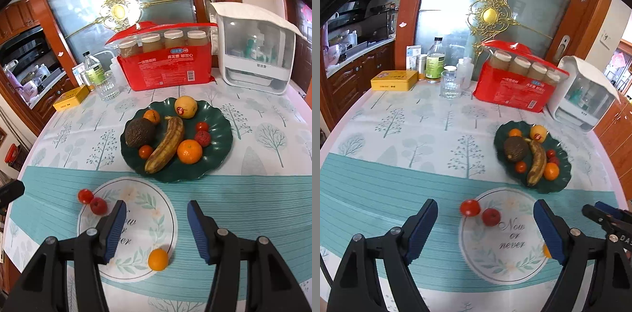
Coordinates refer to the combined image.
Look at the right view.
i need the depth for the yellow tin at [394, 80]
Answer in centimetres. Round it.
43 cm

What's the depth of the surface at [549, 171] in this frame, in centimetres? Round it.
33 cm

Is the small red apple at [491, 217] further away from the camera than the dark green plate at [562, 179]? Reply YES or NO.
NO

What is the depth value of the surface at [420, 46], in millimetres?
486 mm

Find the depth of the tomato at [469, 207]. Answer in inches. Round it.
10 in

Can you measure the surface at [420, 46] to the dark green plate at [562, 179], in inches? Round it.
29 in

